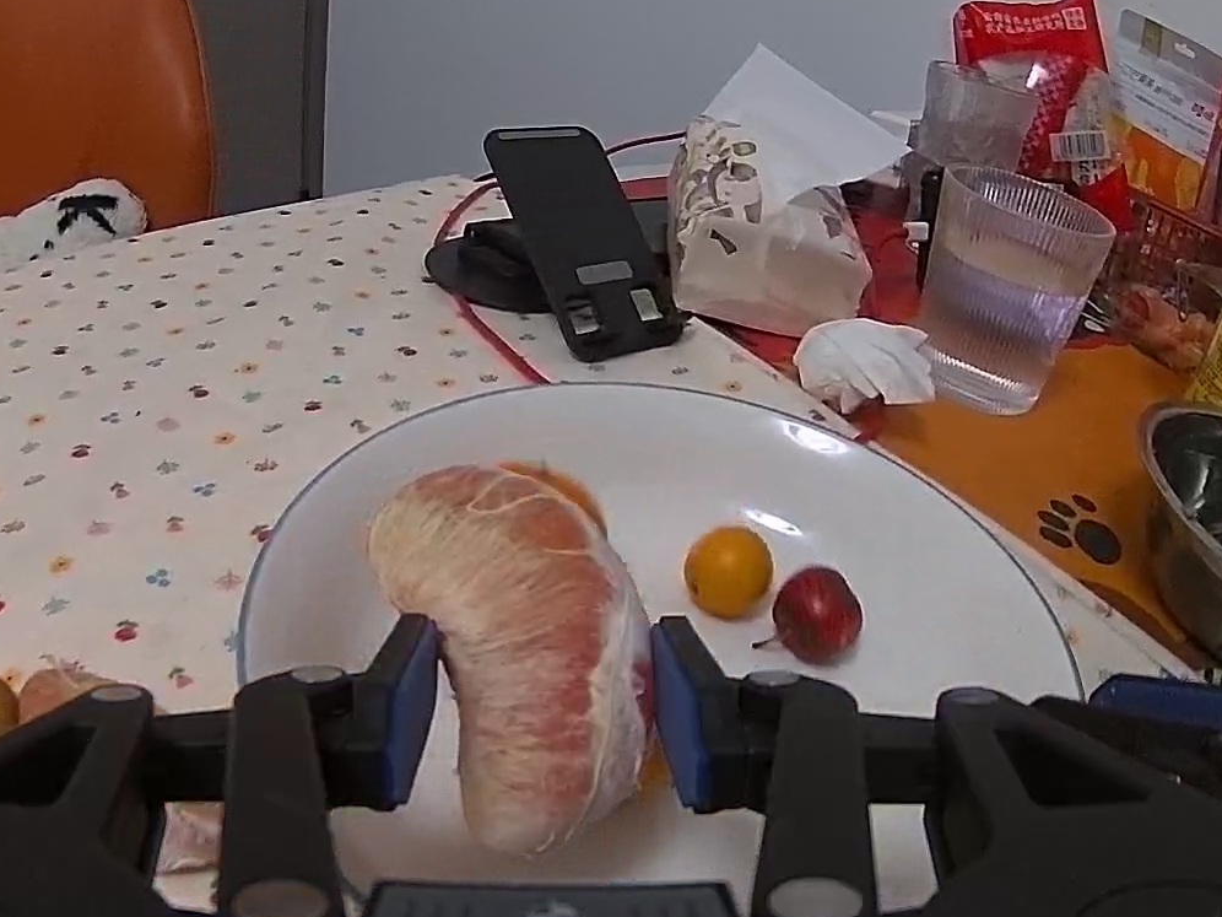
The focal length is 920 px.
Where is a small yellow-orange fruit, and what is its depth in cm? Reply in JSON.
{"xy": [729, 570], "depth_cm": 24.8}
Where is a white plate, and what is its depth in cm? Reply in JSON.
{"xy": [902, 496], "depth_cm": 26.5}
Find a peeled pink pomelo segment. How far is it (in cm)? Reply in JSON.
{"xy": [509, 582], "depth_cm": 15.7}
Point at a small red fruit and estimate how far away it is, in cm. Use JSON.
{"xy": [816, 613], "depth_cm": 23.0}
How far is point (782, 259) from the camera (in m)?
0.406
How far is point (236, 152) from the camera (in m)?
1.680
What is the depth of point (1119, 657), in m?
0.247
